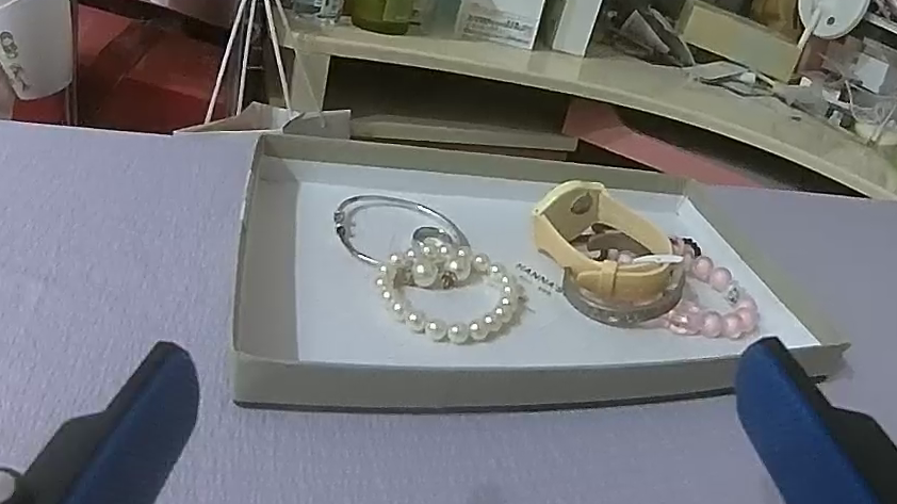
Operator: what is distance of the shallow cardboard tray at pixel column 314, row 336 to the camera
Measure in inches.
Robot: 10.4
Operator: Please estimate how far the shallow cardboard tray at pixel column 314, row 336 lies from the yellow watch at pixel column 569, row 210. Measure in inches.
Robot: 6.3
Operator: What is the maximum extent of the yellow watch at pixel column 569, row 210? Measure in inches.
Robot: 3.2
